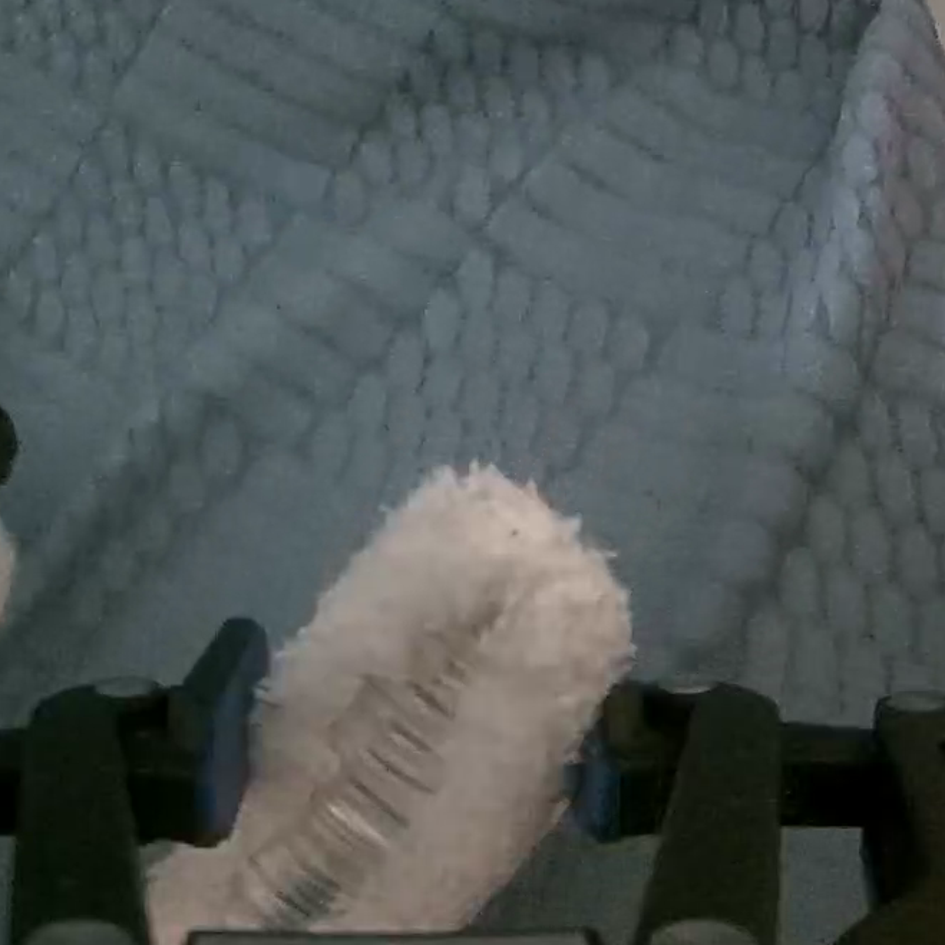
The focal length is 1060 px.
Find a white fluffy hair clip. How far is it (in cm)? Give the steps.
Position in the image: (445, 681)
Endpoints: (267, 683), (538, 842)
Size in the image = sqrt((538 - 267)^2 + (842 - 683)^2) = 314 px
Real size ≈ 3.6 cm
Depth = focal length * real size / size in the image = 1060 * 3.6 / 314 = 12.2 cm
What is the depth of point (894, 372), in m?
0.185
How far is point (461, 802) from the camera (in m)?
0.111
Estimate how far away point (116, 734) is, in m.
0.090
